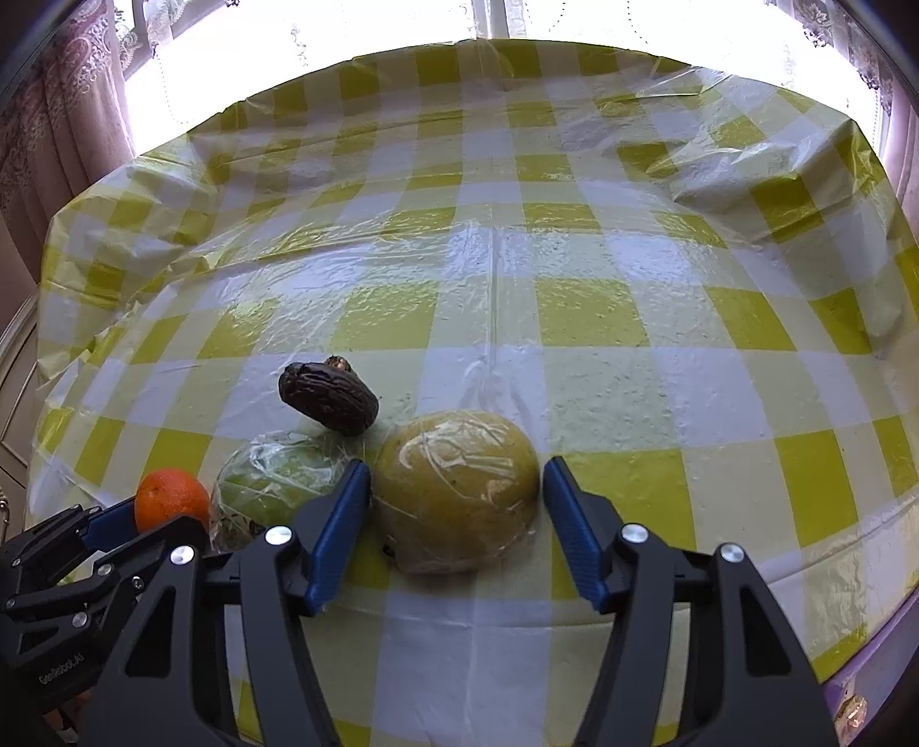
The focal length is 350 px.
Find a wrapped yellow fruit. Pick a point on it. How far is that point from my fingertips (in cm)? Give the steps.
Where the fingertips would meet: pixel (461, 475), depth: about 12.9 cm
Wrapped yellow fruit: pixel (457, 489), depth: about 10.0 cm
Ahead = object depth - fingertip depth = 10.0 - 12.9 = -2.9 cm
Right of the fingertips: about -0.1 cm
Down from the fingertips: about -0.4 cm
Distance = sqrt(ahead^2 + right^2 + down^2) = sqrt((-2.9)^2 + (-0.1)^2 + (-0.4)^2) = 2.9 cm
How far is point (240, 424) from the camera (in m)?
0.157
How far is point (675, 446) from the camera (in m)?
0.123
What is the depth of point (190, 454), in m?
0.148
